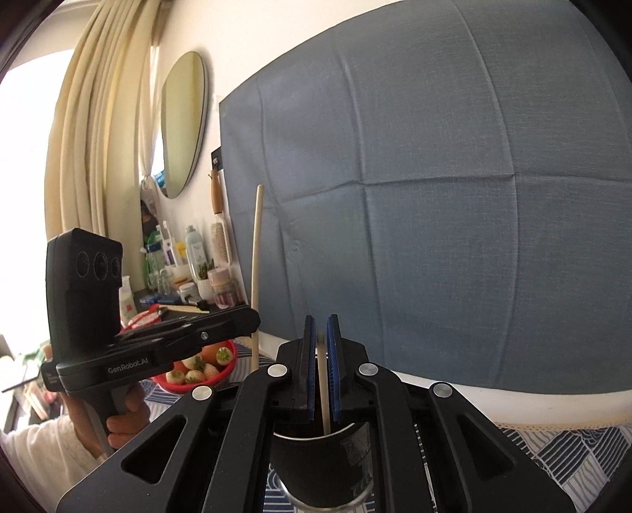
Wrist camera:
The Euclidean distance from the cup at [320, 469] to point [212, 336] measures 12.5 cm.
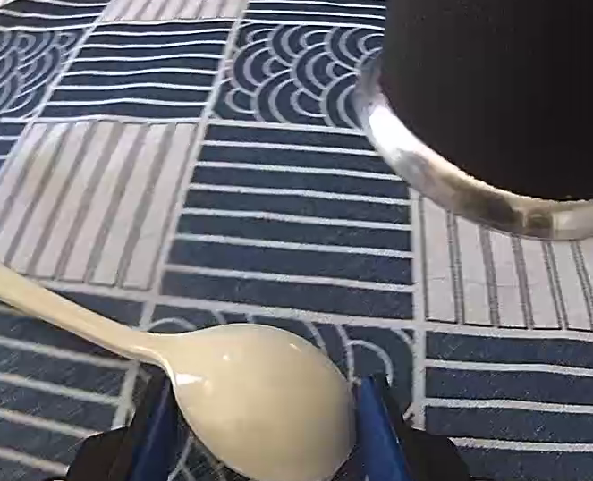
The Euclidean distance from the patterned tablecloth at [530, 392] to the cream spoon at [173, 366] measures 9.0 cm.
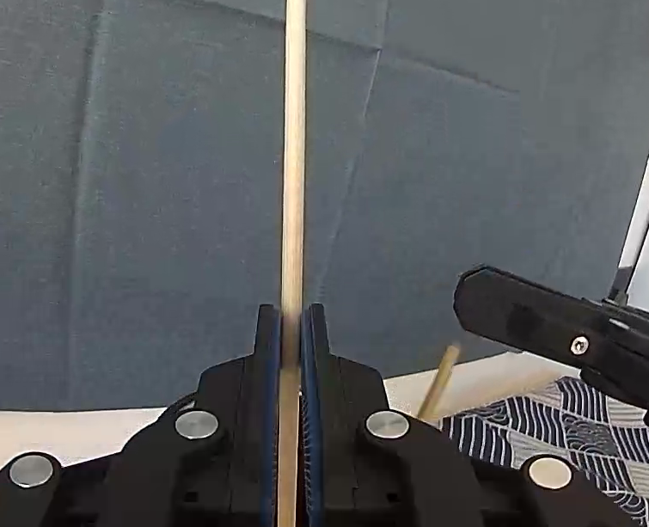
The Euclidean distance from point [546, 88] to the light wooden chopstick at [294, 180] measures 45.8 cm.
